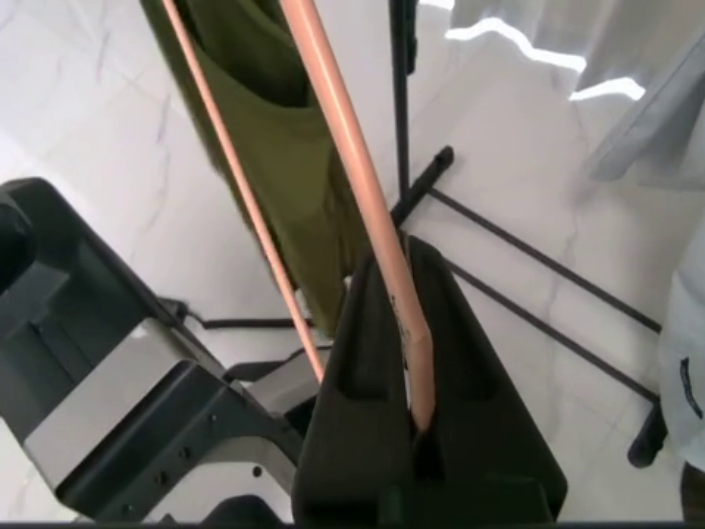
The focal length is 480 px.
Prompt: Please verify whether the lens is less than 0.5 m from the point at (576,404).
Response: No

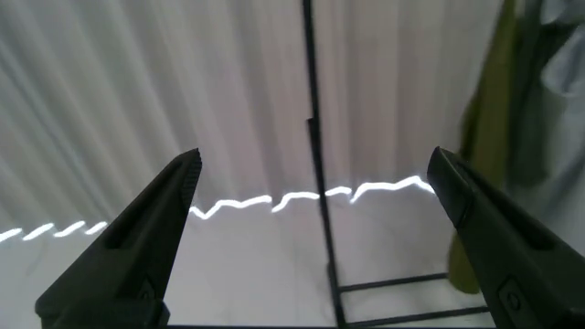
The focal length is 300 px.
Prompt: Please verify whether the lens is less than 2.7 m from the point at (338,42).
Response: Yes

